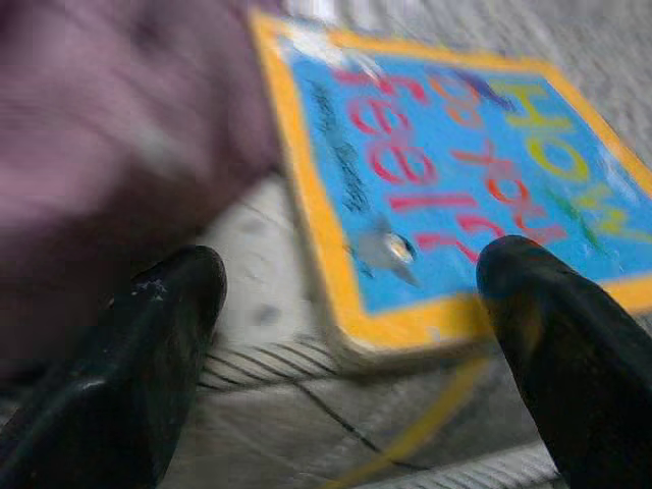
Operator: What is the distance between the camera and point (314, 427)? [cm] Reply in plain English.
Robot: From the lens, point (314, 427) is about 10.5 centimetres away.
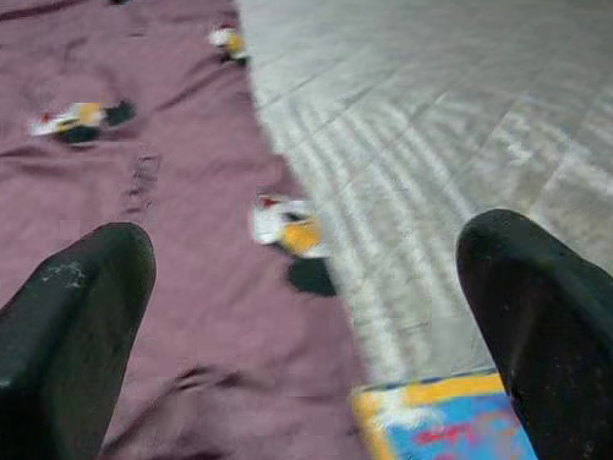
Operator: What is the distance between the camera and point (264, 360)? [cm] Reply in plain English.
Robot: From the lens, point (264, 360) is about 36.6 centimetres away.
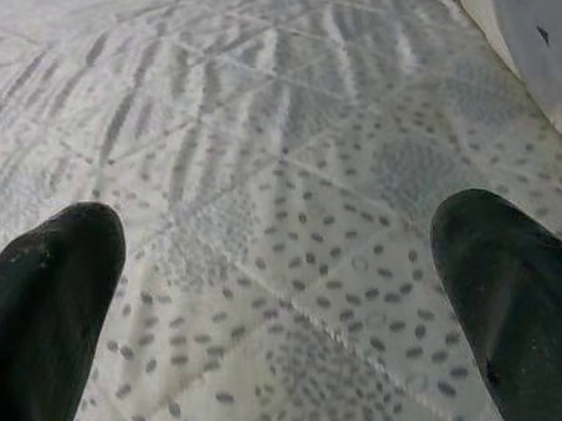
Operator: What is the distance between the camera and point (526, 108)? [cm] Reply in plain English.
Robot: From the lens, point (526, 108) is about 41.4 centimetres away.
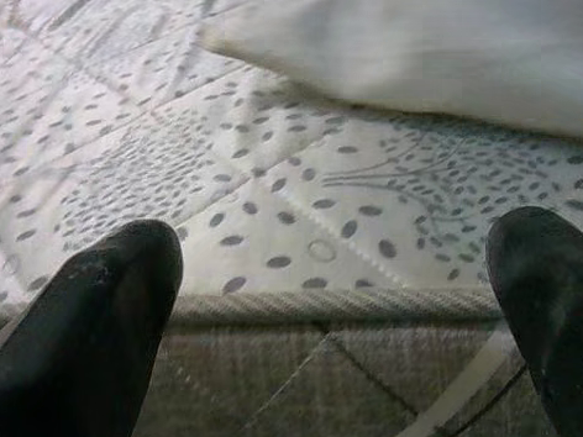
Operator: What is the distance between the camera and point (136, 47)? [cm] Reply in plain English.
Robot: From the lens, point (136, 47) is about 37.0 centimetres away.
